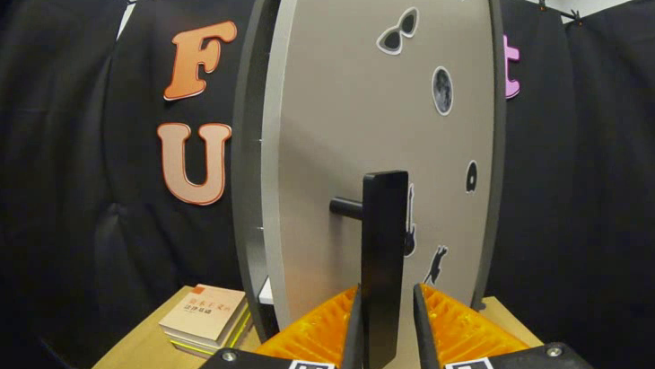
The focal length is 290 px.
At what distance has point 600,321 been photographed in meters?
0.652

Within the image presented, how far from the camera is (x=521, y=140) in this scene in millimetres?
867

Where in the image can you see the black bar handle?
(384, 270)

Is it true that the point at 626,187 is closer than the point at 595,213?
Yes

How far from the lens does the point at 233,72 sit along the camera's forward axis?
845 mm

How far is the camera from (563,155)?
841mm

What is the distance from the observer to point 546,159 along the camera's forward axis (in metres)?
0.857

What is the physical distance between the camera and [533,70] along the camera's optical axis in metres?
0.823

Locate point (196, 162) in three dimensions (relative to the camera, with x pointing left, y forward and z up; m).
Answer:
(0.431, 0.887, 0.070)

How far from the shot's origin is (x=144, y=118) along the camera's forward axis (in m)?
0.886

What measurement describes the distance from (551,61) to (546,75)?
0.084 meters

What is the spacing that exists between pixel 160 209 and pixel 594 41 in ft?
5.980

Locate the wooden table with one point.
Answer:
(144, 367)

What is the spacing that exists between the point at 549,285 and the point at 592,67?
1068 mm

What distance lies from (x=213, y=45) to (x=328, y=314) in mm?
1016

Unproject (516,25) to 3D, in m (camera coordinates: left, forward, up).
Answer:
(-0.695, 0.803, 0.711)

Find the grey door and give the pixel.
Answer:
(359, 127)

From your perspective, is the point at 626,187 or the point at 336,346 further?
the point at 626,187

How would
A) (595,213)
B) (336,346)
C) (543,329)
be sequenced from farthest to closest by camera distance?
(543,329) → (595,213) → (336,346)

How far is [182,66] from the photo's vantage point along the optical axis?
33.78 inches
